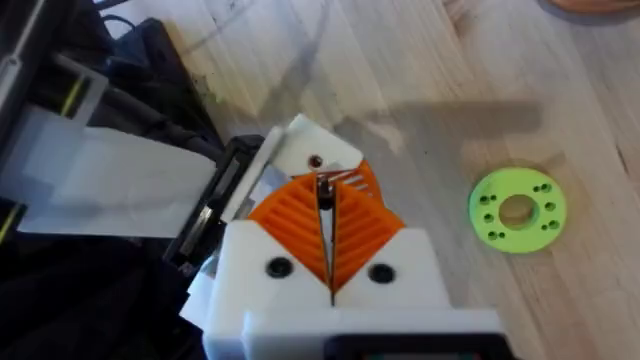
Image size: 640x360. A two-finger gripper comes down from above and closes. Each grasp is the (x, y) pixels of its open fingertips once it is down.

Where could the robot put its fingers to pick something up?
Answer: [[473, 242], [511, 208]]

